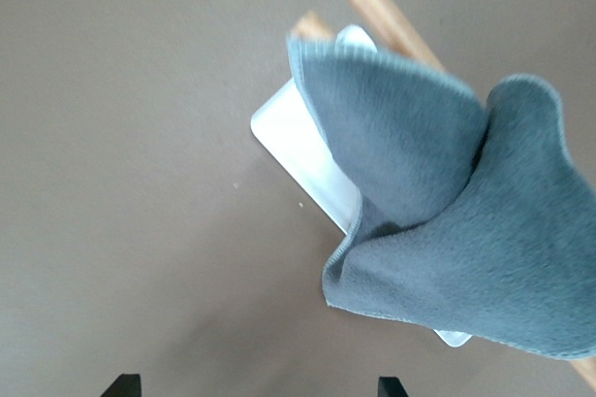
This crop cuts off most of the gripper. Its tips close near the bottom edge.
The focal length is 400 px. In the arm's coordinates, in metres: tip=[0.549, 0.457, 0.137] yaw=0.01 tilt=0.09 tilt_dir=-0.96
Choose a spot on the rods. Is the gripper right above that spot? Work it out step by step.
Rods: pixel (386, 18)
Spot straight below the gripper: (264, 285)
Gap right in the image: about 0.064 m
Gap up in the image: about 0.157 m
Image right, in the arm's axes = (cos(yaw), sin(yaw)) = (cos(0.01), sin(0.01)) = (1.000, 0.010)
Image up, in the arm's axes = (-sin(yaw), cos(yaw)) = (-0.010, 1.000)
Move = gap right * image right + gap up * image up = 0.064 * (1.000, 0.010) + 0.157 * (-0.010, 1.000) = (0.062, 0.158) m
New position = tip + move = (0.549, 0.457) + (0.062, 0.158) = (0.611, 0.615) m
Length of the move = sqrt(0.062^2 + 0.158^2) = 0.170 m
Lined up (within 0.02 m)? 0.170 >= 0.02, so no
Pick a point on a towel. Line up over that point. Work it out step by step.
Towel: pixel (449, 219)
Spot straight below the gripper: (264, 285)
Gap right in the image: about 0.081 m
Gap up in the image: about 0.065 m
Image right, in the arm's axes = (cos(yaw), sin(yaw)) = (cos(0.01), sin(0.01)) = (1.000, 0.010)
Image up, in the arm's axes = (-sin(yaw), cos(yaw)) = (-0.010, 1.000)
Move = gap right * image right + gap up * image up = 0.081 * (1.000, 0.010) + 0.065 * (-0.010, 1.000) = (0.080, 0.066) m
New position = tip + move = (0.549, 0.457) + (0.080, 0.066) = (0.629, 0.523) m
Length of the move = sqrt(0.080^2 + 0.066^2) = 0.104 m
Lined up already (within 0.02 m)? 0.104 >= 0.02, so no
